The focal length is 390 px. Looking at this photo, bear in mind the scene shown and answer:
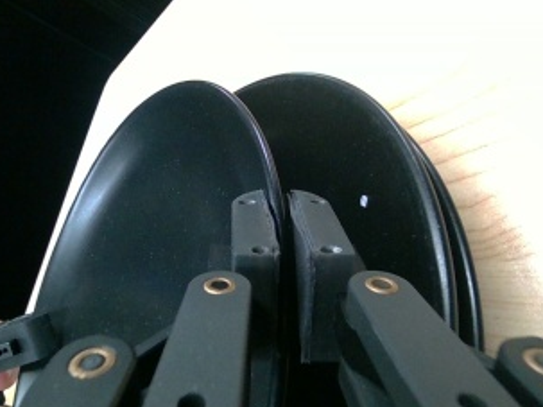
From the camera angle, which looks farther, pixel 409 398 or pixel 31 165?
pixel 31 165

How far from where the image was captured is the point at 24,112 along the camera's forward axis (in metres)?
1.092

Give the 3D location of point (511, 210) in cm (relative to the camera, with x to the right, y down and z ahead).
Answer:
(7.0, 0.2, 11.9)

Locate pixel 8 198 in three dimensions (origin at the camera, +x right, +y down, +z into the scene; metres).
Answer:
(-0.763, -0.015, 1.071)

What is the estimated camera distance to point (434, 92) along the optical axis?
0.505ft

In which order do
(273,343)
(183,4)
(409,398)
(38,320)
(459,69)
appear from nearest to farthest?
(409,398) → (273,343) → (459,69) → (38,320) → (183,4)

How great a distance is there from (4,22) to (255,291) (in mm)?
1355

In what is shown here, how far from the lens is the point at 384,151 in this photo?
0.119 metres

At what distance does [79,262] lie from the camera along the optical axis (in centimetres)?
21.9

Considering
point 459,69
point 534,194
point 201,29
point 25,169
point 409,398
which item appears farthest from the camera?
point 25,169

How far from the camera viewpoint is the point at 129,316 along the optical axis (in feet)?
0.608

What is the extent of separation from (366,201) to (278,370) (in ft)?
0.198

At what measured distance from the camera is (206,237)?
0.533 feet

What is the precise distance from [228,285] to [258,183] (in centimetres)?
5.7

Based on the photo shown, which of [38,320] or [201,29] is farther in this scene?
[201,29]

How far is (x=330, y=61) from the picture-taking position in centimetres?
20.9

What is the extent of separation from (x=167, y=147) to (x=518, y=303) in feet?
0.501

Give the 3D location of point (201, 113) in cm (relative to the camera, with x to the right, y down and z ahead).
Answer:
(-3.1, -3.9, 16.9)

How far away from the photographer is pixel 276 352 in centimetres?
7.9

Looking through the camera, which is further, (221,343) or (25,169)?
(25,169)

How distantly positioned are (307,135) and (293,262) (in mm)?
73

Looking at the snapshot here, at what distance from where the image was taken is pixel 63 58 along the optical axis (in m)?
1.164

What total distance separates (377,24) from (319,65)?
0.118 feet
